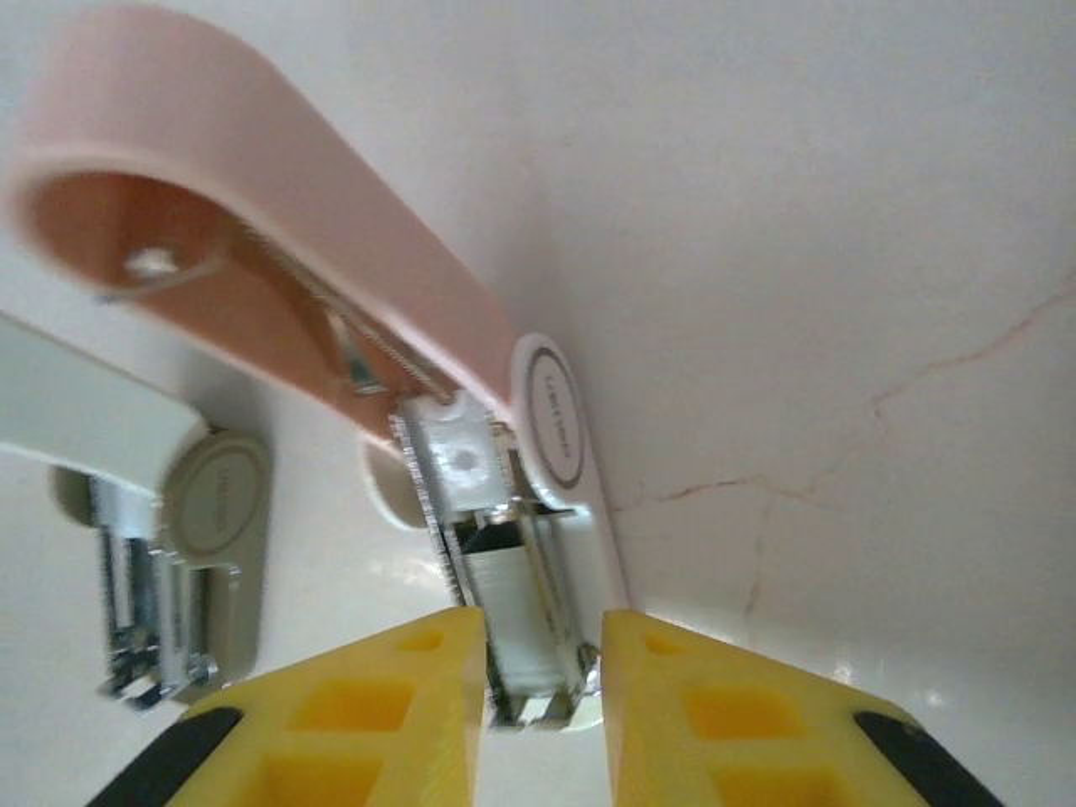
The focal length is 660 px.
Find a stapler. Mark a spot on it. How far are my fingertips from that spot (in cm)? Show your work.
Where the fingertips would meet: at (544, 639), depth ≈ 9.4 cm
Stapler: at (170, 488), depth ≈ 10.9 cm
Forward = object depth − fingertip depth = 10.9 − 9.4 = 1.5 cm
Right of the fingertips ≈ -6.2 cm
Down from the fingertips ≈ -1.9 cm
Total distance = √(forward² + right² + down²) = √(1.5² + (-6.2)² + (-1.9)²) = 6.7 cm
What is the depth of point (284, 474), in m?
0.132
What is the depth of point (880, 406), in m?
0.095
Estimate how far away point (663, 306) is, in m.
0.102
